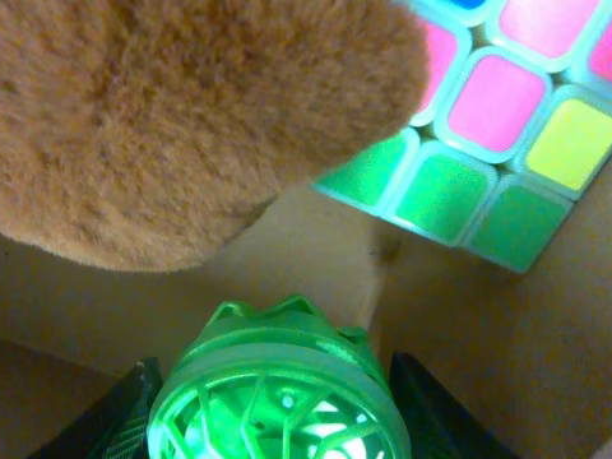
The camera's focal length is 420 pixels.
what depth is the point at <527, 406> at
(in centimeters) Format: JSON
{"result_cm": 7.4}
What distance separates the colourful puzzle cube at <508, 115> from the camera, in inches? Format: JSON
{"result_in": 3.1}
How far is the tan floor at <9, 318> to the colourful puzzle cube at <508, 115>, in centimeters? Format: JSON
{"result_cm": 16.6}
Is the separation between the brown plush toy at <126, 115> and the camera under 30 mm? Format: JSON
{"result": false}
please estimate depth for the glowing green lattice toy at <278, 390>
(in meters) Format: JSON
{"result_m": 0.071}
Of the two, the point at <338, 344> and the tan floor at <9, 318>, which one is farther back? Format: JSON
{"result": "tan floor at <9, 318>"}
